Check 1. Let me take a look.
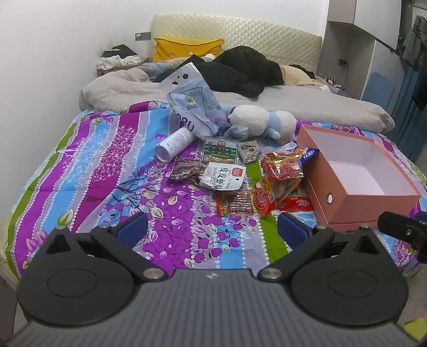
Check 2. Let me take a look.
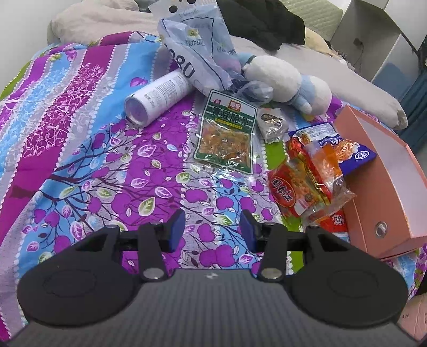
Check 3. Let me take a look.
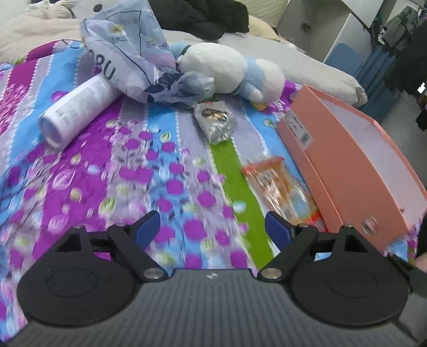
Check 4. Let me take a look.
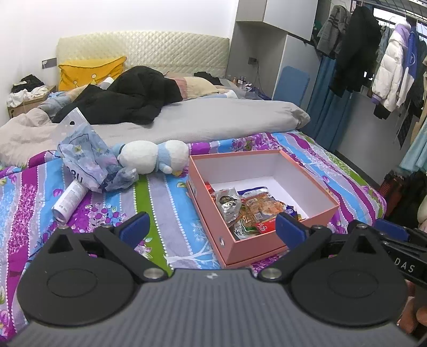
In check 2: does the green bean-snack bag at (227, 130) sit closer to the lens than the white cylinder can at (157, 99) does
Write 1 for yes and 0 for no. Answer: 0
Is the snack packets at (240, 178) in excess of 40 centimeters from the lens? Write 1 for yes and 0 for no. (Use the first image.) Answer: 1
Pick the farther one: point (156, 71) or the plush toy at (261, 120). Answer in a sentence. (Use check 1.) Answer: Point (156, 71) sits farther back.
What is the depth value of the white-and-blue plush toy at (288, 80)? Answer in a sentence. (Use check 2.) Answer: It's 38.7 centimeters away.
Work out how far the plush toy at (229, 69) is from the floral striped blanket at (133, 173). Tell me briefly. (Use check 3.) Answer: Roughly 25.4 centimeters.
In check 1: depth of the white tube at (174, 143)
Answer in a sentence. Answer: It's about 54.7 centimeters away.
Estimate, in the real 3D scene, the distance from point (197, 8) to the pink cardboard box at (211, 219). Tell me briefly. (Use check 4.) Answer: Around 216.0 centimeters.
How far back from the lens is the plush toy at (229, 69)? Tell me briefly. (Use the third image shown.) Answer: Approximately 34.1 centimeters.
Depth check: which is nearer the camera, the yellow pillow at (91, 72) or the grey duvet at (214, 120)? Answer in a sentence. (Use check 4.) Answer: The grey duvet is in front.
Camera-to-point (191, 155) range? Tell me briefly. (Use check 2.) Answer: Estimated at 29.9 centimeters.
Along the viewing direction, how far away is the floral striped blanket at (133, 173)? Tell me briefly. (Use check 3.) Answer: 22.7 centimeters.
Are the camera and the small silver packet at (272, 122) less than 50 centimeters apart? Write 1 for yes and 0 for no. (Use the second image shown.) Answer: 1
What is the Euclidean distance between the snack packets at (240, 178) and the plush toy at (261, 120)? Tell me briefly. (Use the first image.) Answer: Around 25.0 centimeters, point to point.
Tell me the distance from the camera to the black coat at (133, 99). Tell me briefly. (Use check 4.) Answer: Approximately 88.1 centimeters.
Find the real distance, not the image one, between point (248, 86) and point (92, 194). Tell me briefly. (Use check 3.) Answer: Just about 34.0 centimeters.
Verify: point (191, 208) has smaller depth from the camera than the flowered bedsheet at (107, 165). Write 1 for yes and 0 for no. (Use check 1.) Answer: 1
